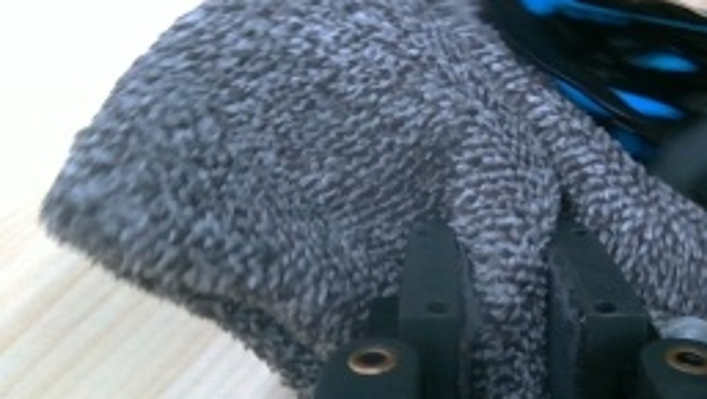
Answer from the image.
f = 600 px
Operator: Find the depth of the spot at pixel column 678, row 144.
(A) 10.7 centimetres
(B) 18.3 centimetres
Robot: A
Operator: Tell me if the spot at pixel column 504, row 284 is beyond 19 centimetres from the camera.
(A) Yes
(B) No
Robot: B
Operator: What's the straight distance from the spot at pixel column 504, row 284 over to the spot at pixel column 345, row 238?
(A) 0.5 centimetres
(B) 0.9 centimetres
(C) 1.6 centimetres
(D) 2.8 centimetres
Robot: D
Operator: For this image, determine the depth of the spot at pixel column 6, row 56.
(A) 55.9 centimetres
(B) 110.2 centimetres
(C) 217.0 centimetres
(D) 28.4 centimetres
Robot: D
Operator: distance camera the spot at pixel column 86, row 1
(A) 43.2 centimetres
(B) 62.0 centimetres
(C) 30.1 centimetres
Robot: C
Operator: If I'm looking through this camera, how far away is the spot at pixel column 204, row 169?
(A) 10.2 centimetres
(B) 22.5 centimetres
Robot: A
